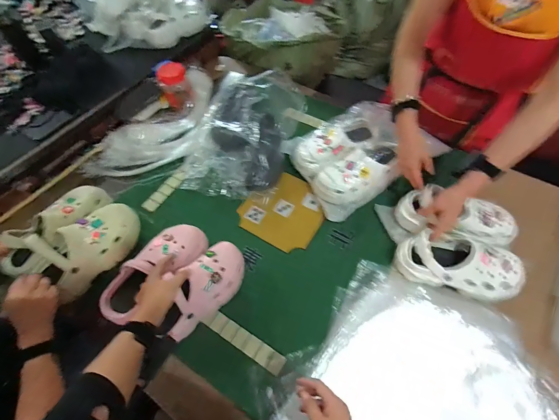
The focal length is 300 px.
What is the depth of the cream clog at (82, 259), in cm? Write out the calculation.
Edges: (53, 264), (137, 214)
Real span ~ 23.0 cm
Apparent span = sqrt((137 - 53)**2 + (264 - 214)**2) = 98 px
Distance from the camera = focal length * real span / apparent span = 300 * 23.0 / 98 = 70.4 cm
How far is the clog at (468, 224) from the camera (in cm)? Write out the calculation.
Edges: (394, 207), (518, 227)
Real span ~ 29.8 cm
Apparent span = sqrt((518 - 394)**2 + (227 - 207)**2) = 126 px
Distance from the camera = focal length * real span / apparent span = 300 * 29.8 / 126 = 71.0 cm
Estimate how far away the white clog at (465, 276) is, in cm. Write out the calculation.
Edges: (396, 247), (525, 283)
Real span ~ 29.4 cm
Apparent span = sqrt((525 - 396)**2 + (283 - 247)**2) = 134 px
Distance from the camera = focal length * real span / apparent span = 300 * 29.4 / 134 = 65.8 cm
